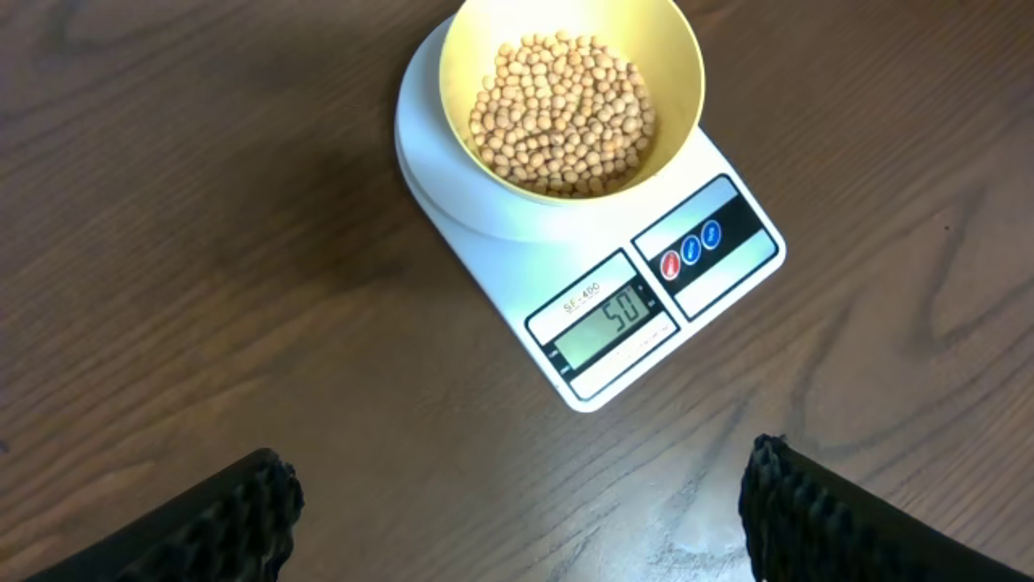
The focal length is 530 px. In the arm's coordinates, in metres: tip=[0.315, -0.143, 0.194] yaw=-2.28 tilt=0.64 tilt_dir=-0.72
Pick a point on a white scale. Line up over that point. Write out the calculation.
White scale: pixel (608, 275)
Going straight down, the gripper lands at: (515, 417)
Gap right in the picture ~ 0.049 m
Gap up in the picture ~ 0.076 m
Picture right, in the arm's axes = (cos(yaw), sin(yaw)) = (cos(-2.28), sin(-2.28)) = (-0.651, -0.759)
Picture up, in the arm's axes = (-sin(yaw), cos(yaw)) = (0.759, -0.651)
Move = gap right * picture right + gap up * picture up = 0.049 * (-0.651, -0.759) + 0.076 * (0.759, -0.651) = (0.026, -0.087) m
Goal = tip + move = (0.315, -0.143) + (0.026, -0.087) = (0.341, -0.230) m
Distance to move = sqrt(0.026**2 + (-0.087)**2) = 0.091 m
Lined up before the move (within 0.02 m)? 0.091 >= 0.02, so no
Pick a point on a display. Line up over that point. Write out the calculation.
Display: pixel (611, 320)
Going straight down, the gripper lands at: (515, 417)
Gap right in the picture ~ 0.051 m
Gap up in the picture ~ 0.053 m
Picture right, in the arm's axes = (cos(yaw), sin(yaw)) = (cos(-2.28), sin(-2.28)) = (-0.651, -0.759)
Picture up, in the arm's axes = (-sin(yaw), cos(yaw)) = (0.759, -0.651)
Move = gap right * picture right + gap up * picture up = 0.051 * (-0.651, -0.759) + 0.053 * (0.759, -0.651) = (0.007, -0.073) m
Goal = tip + move = (0.315, -0.143) + (0.007, -0.073) = (0.322, -0.216) m
Distance to move = sqrt(0.007**2 + (-0.073)**2) = 0.073 m
Lined up before the move (within 0.02 m)? 0.073 >= 0.02, so no
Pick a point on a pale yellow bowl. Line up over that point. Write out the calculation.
Pale yellow bowl: pixel (640, 26)
Going straight down, the gripper lands at: (515, 417)
Gap right in the picture ~ 0.059 m
Gap up in the picture ~ 0.192 m
Picture right, in the arm's axes = (cos(yaw), sin(yaw)) = (cos(-2.28), sin(-2.28)) = (-0.651, -0.759)
Picture up, in the arm's axes = (-sin(yaw), cos(yaw)) = (0.759, -0.651)
Move = gap right * picture right + gap up * picture up = 0.059 * (-0.651, -0.759) + 0.192 * (0.759, -0.651) = (0.107, -0.170) m
Goal = tip + move = (0.315, -0.143) + (0.107, -0.170) = (0.422, -0.313) m
Distance to move = sqrt(0.107**2 + (-0.170)**2) = 0.201 m
Lined up before the move (within 0.02 m)? 0.201 >= 0.02, so no
